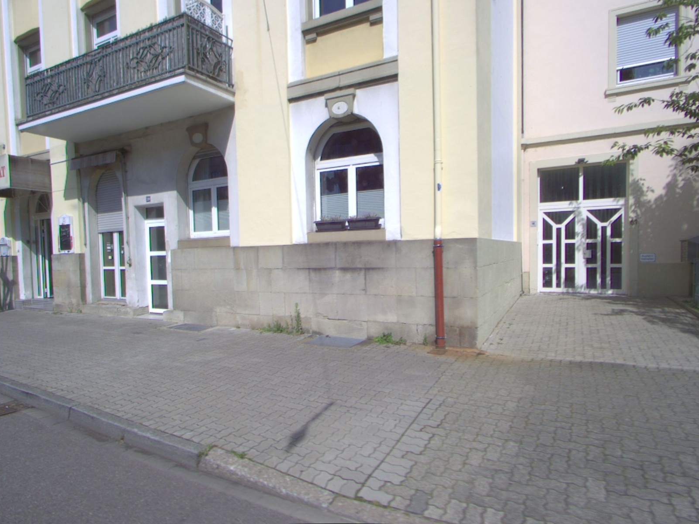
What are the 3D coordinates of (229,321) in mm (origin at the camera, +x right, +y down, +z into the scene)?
(-2347, 1110, 8309)

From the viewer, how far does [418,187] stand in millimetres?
6549

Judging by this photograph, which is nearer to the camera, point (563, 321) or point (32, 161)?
point (563, 321)

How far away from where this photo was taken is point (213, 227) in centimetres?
910

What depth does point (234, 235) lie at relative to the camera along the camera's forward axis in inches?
331

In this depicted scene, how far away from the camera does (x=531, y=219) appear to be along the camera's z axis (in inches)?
448

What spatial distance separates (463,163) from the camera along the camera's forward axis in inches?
244

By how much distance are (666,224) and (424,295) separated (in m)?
7.29

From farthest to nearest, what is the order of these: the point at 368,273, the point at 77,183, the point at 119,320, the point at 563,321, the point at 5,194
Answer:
the point at 5,194
the point at 77,183
the point at 119,320
the point at 563,321
the point at 368,273

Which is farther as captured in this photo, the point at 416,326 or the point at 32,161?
the point at 32,161

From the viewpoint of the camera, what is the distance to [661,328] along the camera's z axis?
6.86 metres

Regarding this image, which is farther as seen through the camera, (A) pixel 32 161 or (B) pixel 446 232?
(A) pixel 32 161

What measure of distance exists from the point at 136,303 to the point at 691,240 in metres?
12.2

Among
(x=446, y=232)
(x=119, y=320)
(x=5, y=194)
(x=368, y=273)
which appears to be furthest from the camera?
(x=5, y=194)

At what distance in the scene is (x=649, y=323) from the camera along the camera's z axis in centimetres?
726

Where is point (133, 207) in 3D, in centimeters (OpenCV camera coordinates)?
(-499, -121, 982)

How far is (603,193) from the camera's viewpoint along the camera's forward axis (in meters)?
10.8

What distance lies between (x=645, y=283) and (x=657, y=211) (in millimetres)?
1634

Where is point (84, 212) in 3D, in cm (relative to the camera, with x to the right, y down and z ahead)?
(-666, -119, 1062)

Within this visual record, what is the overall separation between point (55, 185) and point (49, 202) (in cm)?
134

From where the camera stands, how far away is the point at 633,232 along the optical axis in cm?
1039

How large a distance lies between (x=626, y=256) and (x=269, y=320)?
8722 millimetres

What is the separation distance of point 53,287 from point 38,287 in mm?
433
